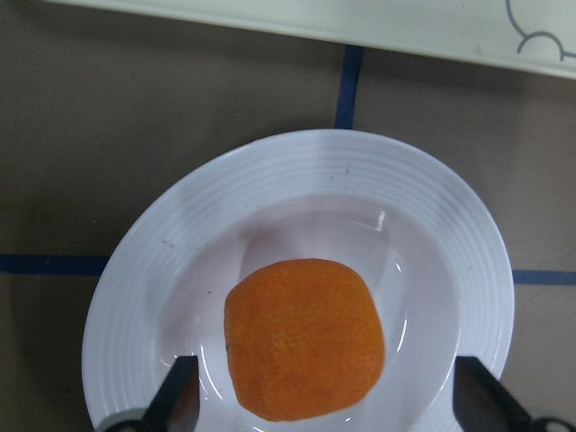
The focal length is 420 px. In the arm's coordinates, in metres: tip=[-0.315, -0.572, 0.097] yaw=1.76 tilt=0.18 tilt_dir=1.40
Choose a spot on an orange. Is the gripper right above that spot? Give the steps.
Orange: at (302, 330)
Going straight down, the gripper lands at: (306, 332)
Error right in the picture ≈ -0.001 m
Error up in the picture ≈ 0.000 m
Picture right, in the arm's axes = (cos(yaw), sin(yaw)) = (cos(1.76), sin(1.76)) = (-0.188, 0.982)
Picture up, in the arm's axes = (-sin(yaw), cos(yaw)) = (-0.982, -0.188)
Move = error right × picture right + error up × picture up = -0.001 × (-0.188, 0.982) + 0.000 × (-0.982, -0.188) = (0.000, -0.001) m
Target = tip + move = (-0.315, -0.572) + (0.000, -0.001) = (-0.315, -0.573) m
Distance to move = √(0.000² + (-0.001)²) = 0.001 m
Lined up (within 0.02 m)? 0.001 < 0.02, so yes
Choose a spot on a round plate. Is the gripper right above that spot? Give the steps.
Round plate: at (358, 200)
Going straight down, the gripper lands at: (306, 332)
Error right in the picture ≈ 0.036 m
Error up in the picture ≈ 0.055 m
Picture right, in the arm's axes = (cos(yaw), sin(yaw)) = (cos(1.76), sin(1.76)) = (-0.188, 0.982)
Picture up, in the arm's axes = (-sin(yaw), cos(yaw)) = (-0.982, -0.188)
Move = error right × picture right + error up × picture up = 0.036 × (-0.188, 0.982) + 0.055 × (-0.982, -0.188) = (-0.061, 0.025) m
Target = tip + move = (-0.315, -0.572) + (-0.061, 0.025) = (-0.376, -0.547) m
Distance to move = √((-0.061)² + 0.025²) = 0.066 m
Lined up (within 0.02 m)? 0.066 ≥ 0.02, so no
